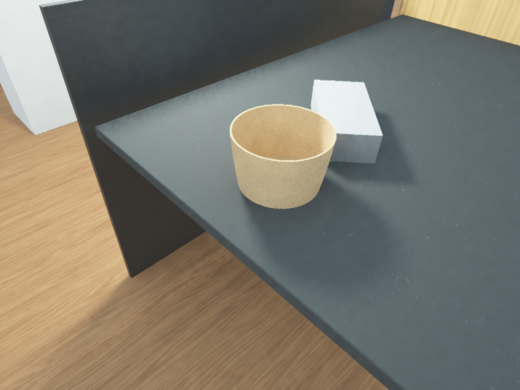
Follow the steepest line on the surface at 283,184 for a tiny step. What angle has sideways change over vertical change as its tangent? about 7 degrees
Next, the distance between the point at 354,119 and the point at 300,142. about 13.7 cm
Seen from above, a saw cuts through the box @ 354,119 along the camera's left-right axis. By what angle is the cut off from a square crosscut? about 1 degree
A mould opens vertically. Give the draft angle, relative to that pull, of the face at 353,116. about 90 degrees
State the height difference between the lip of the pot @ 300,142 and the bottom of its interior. about 11.8 cm
